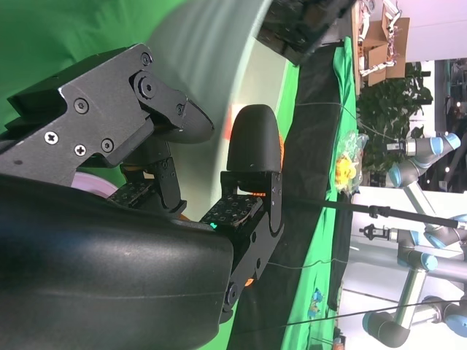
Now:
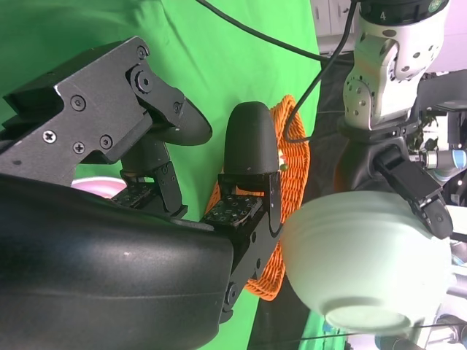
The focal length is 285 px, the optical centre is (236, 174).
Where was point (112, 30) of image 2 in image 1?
[72, 32]
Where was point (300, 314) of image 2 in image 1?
[286, 299]
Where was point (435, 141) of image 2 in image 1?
[421, 129]
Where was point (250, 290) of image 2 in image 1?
hidden
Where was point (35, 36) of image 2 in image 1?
out of view
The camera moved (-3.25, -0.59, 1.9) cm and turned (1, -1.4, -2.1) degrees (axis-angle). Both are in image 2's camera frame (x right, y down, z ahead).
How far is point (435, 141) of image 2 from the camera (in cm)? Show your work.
Match in image 1: (421, 129)
Lens distortion: small
Without the rotation = (421, 129) rotated by (-1, 1.4, 2.1) degrees = (432, 140)
Shift in x = 432 - 435 = -3 px, too small to triangulate
Estimated depth ~ 410.4 cm
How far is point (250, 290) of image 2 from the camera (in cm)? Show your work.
Match in image 1: hidden, so can't triangulate
Estimated depth ~ 38.3 cm
